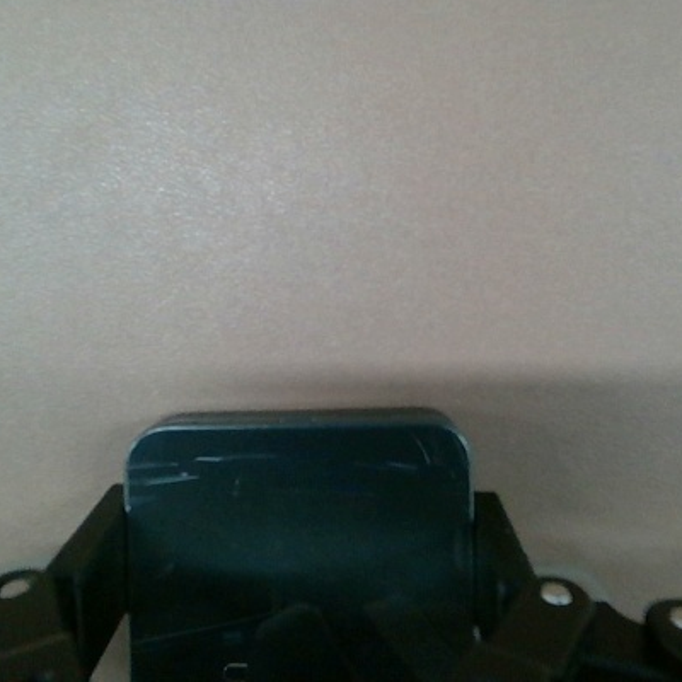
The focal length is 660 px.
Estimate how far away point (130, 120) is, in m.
0.16
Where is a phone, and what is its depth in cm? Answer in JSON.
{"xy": [309, 532], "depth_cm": 13.9}
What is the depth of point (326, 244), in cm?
15.6
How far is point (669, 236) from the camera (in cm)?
15.6
